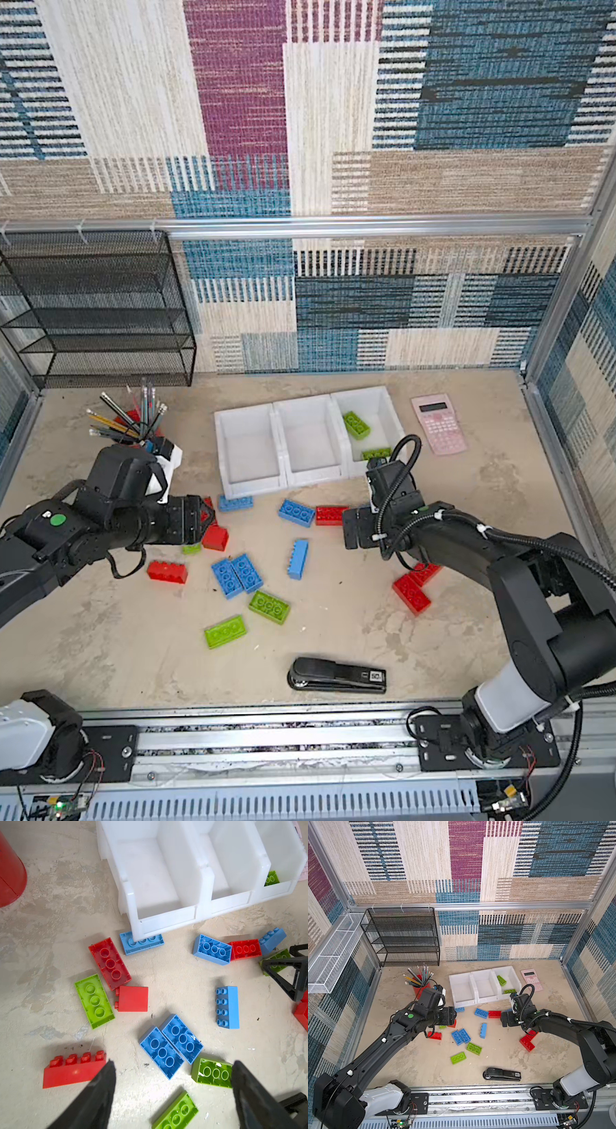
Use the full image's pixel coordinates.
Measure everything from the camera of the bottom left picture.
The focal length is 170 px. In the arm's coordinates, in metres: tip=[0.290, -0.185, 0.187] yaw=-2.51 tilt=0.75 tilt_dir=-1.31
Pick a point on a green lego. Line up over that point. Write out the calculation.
Green lego: pixel (214, 1072)
Spot straight below the gripper: (134, 1033)
Gap right in the picture ≈ 0.125 m
Gap up in the picture ≈ -0.059 m
Picture right, in the arm's axes = (cos(yaw), sin(yaw)) = (cos(-2.51), sin(-2.51)) = (-0.807, -0.590)
Picture up, in the arm's axes = (-sin(yaw), cos(yaw)) = (0.590, -0.807)
Move = gap right × picture right + gap up × picture up = 0.125 × (-0.807, -0.590) + (-0.059) × (0.590, -0.807) = (-0.136, -0.026) m
Target = tip + move = (0.290, -0.185) + (-0.136, -0.026) = (0.154, -0.211) m
Distance to move = √((-0.136)² + (-0.026)²) = 0.138 m
Already lined up (within 0.02 m)? 0.138 ≥ 0.02, so no
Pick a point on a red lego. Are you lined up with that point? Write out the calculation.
Red lego: pixel (74, 1071)
Spot straight below the gripper: (134, 1033)
Gap right in the picture ≈ -0.069 m
Gap up in the picture ≈ -0.034 m
Picture right, in the arm's axes = (cos(yaw), sin(yaw)) = (cos(-2.51), sin(-2.51)) = (-0.807, -0.590)
Picture up, in the arm's axes = (-sin(yaw), cos(yaw)) = (0.590, -0.807)
Move = gap right × picture right + gap up × picture up = -0.069 × (-0.807, -0.590) + (-0.034) × (0.590, -0.807) = (0.036, 0.068) m
Target = tip + move = (0.290, -0.185) + (0.036, 0.068) = (0.326, -0.117) m
Distance to move = √(0.036² + 0.068²) = 0.077 m
Lined up (within 0.02 m)? 0.077 ≥ 0.02, so no
